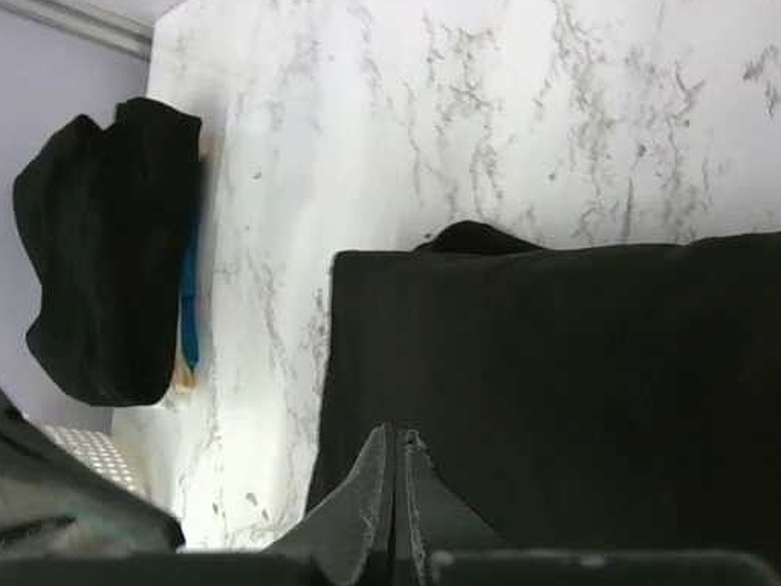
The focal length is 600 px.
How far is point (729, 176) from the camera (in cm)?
18.5
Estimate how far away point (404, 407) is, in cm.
23.4
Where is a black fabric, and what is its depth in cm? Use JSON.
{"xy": [107, 198], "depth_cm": 44.5}
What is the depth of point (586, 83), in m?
0.226
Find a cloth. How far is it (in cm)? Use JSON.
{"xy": [616, 397], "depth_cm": 17.4}
